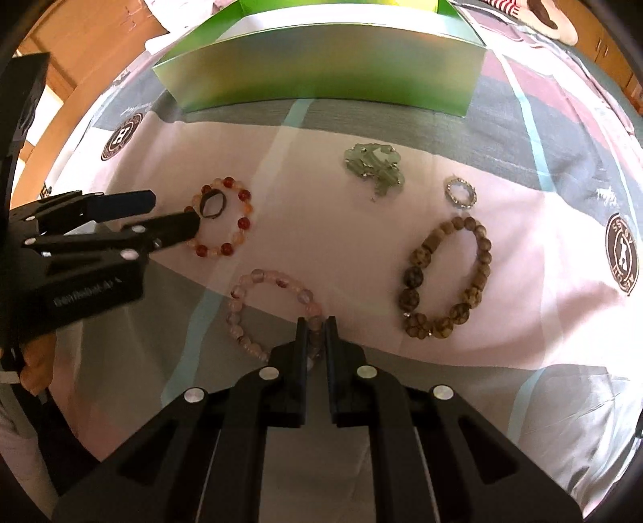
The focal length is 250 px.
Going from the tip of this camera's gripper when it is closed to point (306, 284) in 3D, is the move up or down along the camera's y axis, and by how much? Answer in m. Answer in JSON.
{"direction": "up", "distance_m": 0.024}

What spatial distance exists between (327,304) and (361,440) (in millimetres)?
78

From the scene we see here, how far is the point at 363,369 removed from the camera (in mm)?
78

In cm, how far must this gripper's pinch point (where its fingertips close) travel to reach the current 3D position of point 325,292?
2.1

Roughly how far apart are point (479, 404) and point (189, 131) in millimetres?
310

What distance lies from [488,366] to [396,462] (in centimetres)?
10.1

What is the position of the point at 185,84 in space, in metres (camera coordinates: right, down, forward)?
(-0.125, -0.167, 0.163)

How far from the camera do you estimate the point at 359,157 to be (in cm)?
14.8

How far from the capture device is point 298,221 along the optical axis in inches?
5.76

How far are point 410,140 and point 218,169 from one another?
0.144 metres

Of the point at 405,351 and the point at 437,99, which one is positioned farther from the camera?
the point at 437,99

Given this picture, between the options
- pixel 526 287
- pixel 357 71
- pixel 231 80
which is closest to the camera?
pixel 526 287

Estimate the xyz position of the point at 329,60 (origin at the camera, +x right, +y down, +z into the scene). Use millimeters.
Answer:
(9, -145, 135)

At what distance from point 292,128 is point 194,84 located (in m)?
0.114

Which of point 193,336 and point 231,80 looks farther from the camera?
point 231,80

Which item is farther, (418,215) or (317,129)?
(317,129)

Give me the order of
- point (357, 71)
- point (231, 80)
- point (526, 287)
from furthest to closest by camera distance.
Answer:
point (231, 80) → point (357, 71) → point (526, 287)

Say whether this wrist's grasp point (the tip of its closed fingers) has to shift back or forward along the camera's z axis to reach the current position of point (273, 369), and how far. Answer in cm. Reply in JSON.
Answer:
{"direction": "back", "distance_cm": 5.1}

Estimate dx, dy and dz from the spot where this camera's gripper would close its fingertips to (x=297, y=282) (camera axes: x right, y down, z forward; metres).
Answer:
(-0.012, -0.025, 0.006)

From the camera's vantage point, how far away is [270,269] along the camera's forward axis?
14.0cm

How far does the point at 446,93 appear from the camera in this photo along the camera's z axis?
0.444 ft

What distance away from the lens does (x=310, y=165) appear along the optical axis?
15.7cm

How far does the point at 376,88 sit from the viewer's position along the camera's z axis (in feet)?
0.498

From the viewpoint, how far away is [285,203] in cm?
15.1

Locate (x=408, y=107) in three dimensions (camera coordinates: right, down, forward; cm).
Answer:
(7.3, -12.4, 16.1)

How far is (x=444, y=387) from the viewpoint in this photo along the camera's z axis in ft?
0.213

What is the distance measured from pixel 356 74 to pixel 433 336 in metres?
0.183
